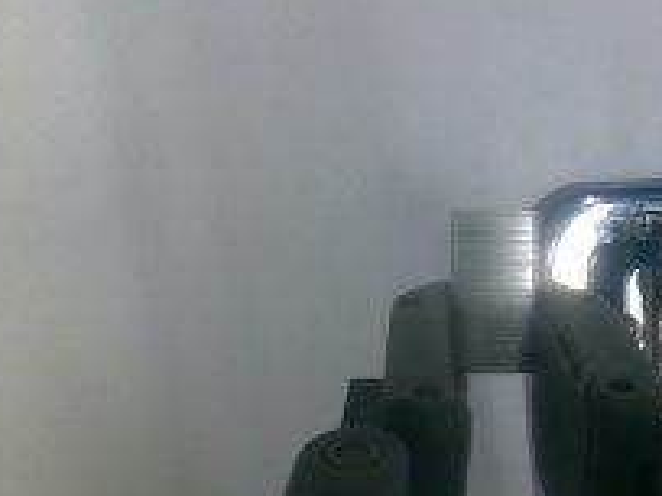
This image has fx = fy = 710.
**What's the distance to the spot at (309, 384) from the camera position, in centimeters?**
16.8 centimeters.

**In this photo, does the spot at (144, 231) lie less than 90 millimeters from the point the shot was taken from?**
No

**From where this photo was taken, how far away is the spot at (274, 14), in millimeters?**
Close to 168 millimeters.

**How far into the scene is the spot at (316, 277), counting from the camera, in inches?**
That's 6.6 inches.

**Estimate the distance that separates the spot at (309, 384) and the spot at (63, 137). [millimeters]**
81 millimeters or so.

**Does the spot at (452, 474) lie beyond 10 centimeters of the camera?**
No

